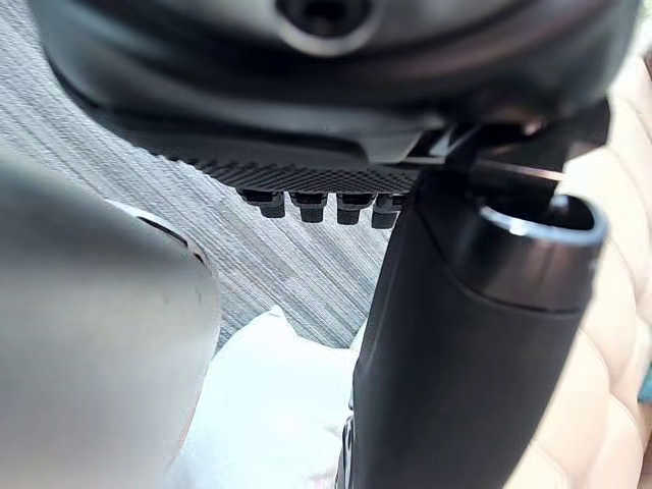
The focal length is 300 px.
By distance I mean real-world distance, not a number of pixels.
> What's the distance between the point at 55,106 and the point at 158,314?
579 mm
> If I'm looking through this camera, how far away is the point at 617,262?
501 mm
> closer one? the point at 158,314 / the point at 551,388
The point at 551,388
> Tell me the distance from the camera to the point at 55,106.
472 mm
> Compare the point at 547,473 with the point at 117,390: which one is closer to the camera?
The point at 117,390
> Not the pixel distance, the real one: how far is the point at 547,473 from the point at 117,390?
507 mm
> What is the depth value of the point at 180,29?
39 mm
